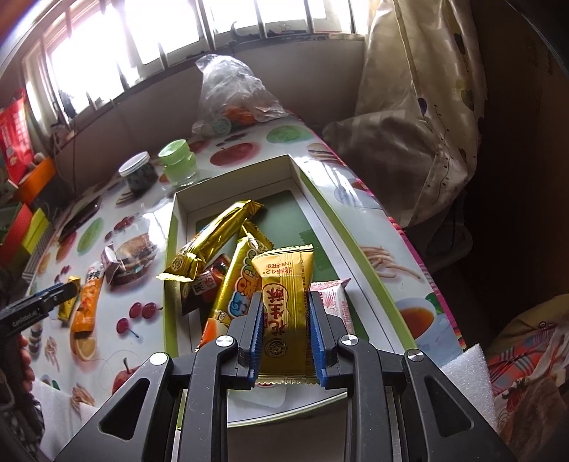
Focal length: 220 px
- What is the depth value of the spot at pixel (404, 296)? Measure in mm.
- Depth: 149 millimeters.
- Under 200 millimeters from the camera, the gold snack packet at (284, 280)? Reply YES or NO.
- YES.
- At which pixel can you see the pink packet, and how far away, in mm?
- (332, 302), 138 millimeters
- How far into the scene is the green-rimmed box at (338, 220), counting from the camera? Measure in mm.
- About 167 millimeters.
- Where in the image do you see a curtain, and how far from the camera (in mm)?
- (419, 106), 351 millimeters
